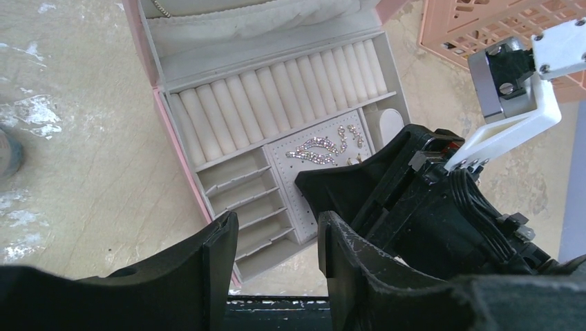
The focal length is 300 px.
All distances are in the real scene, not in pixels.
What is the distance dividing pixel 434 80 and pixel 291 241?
1.111ft

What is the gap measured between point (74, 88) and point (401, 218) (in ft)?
0.947

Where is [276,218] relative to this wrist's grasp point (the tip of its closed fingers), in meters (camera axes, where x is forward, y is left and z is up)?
(0.121, 0.011, -0.021)

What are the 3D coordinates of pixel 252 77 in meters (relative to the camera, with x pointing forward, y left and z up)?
(0.256, 0.039, 0.078)

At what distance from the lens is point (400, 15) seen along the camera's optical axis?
16.25 inches

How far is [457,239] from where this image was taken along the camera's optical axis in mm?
156

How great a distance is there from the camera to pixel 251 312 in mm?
330

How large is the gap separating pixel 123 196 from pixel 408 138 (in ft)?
0.838

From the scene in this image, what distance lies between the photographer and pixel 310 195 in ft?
0.800

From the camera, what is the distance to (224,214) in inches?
5.35

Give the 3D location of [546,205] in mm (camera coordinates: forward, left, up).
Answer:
(586, -497, -74)

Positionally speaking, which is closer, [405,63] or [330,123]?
[330,123]

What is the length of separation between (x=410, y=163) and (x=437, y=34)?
323 millimetres

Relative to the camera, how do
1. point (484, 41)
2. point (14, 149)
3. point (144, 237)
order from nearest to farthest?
point (14, 149) → point (144, 237) → point (484, 41)

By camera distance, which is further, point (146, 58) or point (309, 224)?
point (309, 224)

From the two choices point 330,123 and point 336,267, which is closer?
point 336,267

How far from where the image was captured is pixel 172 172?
295mm

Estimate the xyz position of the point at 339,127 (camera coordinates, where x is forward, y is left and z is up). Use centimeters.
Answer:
(28.7, -4.1, 4.0)

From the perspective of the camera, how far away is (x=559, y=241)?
0.612 metres

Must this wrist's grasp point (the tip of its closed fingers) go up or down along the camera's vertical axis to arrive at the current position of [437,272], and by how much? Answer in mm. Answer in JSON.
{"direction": "down", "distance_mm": 33}

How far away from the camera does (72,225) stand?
261 mm

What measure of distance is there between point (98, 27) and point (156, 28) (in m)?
0.138

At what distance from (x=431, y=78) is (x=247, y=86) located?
31.4 cm

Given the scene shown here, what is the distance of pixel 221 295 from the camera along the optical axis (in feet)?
0.364

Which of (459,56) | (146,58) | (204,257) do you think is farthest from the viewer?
(459,56)

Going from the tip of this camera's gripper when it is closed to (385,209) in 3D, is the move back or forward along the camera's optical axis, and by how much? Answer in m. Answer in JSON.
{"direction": "forward", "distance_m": 0.030}

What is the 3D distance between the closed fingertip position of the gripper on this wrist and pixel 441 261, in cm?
9.1
